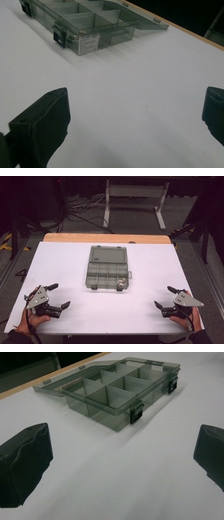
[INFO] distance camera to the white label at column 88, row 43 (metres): 0.226
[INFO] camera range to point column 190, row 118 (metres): 0.177
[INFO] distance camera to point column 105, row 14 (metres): 0.278
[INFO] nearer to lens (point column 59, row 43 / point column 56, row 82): point column 56, row 82
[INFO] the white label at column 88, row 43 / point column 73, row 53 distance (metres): 0.028
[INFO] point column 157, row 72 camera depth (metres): 0.236
